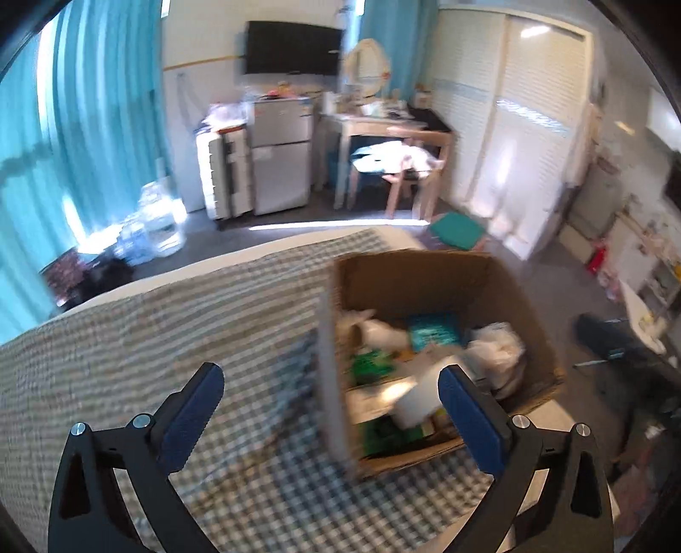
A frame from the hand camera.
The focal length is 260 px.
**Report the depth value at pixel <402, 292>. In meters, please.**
0.35

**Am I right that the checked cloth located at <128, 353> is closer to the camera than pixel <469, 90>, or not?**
Yes.

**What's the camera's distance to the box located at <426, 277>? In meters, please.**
0.33

